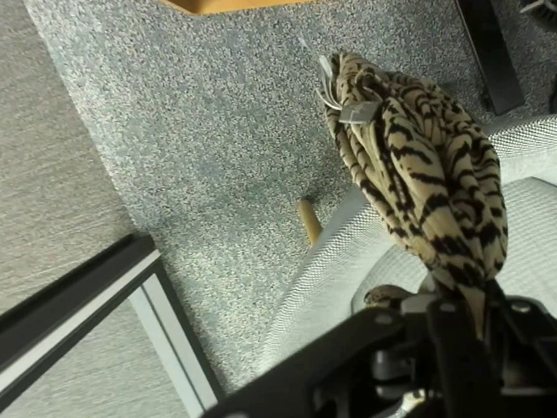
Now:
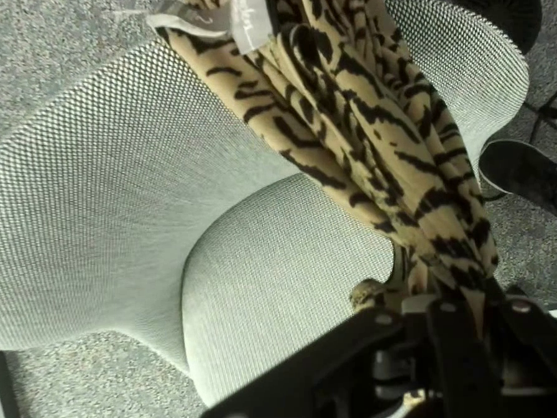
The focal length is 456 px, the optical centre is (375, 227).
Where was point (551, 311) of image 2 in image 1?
out of view
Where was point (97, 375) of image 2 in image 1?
hidden
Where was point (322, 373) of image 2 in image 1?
on the gripper
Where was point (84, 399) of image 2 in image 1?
hidden
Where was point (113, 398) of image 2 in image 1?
hidden
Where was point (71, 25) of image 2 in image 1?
[202, 109]
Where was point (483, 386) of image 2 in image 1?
on the gripper
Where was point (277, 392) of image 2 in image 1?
on the gripper
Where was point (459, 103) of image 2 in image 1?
out of view
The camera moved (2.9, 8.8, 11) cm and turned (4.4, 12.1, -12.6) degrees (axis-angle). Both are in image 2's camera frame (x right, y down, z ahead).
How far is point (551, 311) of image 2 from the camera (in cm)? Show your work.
Same point in image 1: out of view, so can't triangulate
Depth ≈ 119.0 cm
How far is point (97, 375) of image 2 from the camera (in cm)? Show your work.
Same point in image 1: hidden, so can't triangulate
Depth ≈ 111.0 cm
